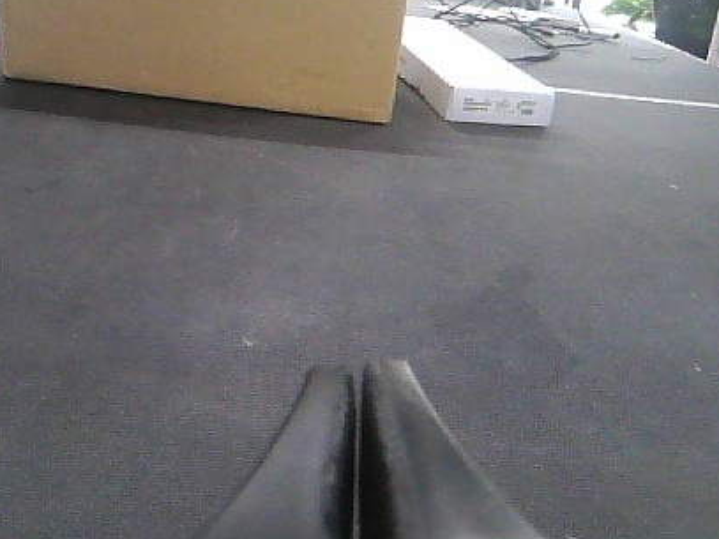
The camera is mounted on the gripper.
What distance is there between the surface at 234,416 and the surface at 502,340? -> approximately 190mm
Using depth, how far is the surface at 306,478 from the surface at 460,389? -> approximately 411mm
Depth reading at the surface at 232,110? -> approximately 999mm
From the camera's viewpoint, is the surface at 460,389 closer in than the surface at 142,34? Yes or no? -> yes
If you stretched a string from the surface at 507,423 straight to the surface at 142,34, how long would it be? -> approximately 688mm
